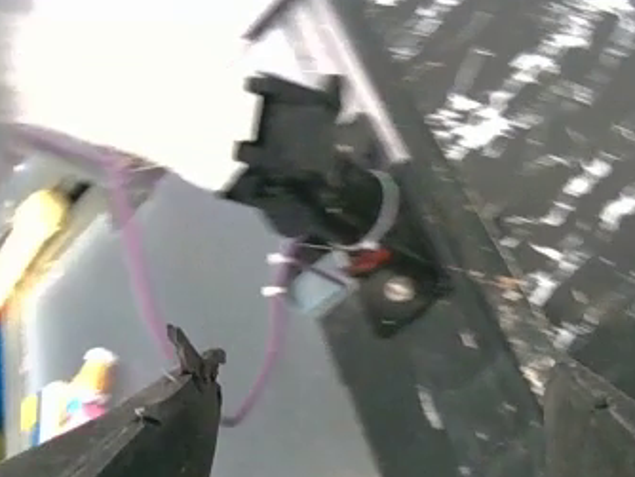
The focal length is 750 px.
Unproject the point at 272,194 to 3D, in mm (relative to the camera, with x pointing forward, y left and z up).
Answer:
(479, 27, 27)

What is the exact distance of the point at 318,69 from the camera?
70.5 centimetres

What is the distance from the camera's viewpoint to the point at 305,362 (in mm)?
580

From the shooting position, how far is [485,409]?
457mm

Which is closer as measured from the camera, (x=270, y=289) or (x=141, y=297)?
(x=270, y=289)

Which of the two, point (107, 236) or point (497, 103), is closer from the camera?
point (497, 103)

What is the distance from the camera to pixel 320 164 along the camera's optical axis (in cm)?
47.9

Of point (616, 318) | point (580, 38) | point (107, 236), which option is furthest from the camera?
point (107, 236)

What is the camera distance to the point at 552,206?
47.1 cm

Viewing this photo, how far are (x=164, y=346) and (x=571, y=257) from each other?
0.417 metres

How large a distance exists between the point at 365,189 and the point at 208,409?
401 millimetres

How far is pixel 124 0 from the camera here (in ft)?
2.433

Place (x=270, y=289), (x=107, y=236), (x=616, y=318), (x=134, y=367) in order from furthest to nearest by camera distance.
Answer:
1. (x=107, y=236)
2. (x=134, y=367)
3. (x=270, y=289)
4. (x=616, y=318)

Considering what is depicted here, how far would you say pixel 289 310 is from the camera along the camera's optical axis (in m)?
0.612

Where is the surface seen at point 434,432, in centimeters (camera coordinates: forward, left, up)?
(47.4, -7.6, -12.6)

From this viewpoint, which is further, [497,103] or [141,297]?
[141,297]

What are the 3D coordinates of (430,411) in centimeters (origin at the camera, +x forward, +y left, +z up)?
(48.3, -7.5, -11.4)

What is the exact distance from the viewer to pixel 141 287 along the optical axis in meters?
0.787

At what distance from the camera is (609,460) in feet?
0.334

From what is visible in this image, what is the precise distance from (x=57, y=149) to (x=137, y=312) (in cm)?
18.6

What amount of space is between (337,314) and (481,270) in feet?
0.419

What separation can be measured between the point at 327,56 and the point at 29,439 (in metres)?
0.491

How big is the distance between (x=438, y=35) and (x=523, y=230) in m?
0.204
